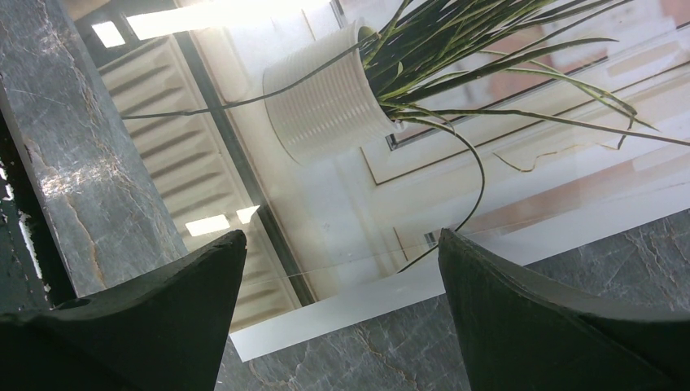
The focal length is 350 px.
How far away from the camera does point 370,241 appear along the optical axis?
0.156 meters

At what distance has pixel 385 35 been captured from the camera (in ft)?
0.460

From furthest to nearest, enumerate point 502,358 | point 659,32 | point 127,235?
point 127,235 > point 659,32 > point 502,358

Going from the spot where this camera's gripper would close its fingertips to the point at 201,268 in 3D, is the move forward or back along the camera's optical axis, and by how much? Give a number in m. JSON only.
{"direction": "back", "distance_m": 0.045}

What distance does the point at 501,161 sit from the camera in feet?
0.476

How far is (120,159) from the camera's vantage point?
0.171 meters

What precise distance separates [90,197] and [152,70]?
74 mm

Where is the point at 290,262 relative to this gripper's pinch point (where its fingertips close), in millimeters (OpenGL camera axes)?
(-23, -13, -12)

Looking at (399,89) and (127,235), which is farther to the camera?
(127,235)

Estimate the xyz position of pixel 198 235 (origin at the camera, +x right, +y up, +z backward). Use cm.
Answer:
(-6.8, -1.8, -16.5)

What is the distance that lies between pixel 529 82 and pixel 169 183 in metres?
0.161

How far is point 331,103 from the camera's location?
0.483ft

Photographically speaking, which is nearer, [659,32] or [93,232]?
[659,32]

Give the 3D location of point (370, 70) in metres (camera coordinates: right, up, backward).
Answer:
(0.011, 0.052, -0.143)

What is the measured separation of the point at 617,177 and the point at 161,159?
0.197 m

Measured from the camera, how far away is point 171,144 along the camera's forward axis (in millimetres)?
158

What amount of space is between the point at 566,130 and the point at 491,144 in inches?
1.17

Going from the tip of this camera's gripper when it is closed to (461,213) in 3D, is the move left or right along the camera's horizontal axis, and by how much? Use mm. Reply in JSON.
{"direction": "right", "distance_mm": 52}

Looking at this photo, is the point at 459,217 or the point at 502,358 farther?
the point at 459,217

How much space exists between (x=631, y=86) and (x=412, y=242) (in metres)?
0.105

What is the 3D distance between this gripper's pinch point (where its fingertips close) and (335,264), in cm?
1.7

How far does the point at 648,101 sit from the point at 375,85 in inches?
4.20

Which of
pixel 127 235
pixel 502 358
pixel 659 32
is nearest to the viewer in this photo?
pixel 502 358

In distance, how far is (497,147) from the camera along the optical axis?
14.4cm

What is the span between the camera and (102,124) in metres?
0.171

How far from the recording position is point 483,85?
14.0 cm

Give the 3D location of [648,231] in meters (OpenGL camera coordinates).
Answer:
(0.128, -0.015, -0.146)
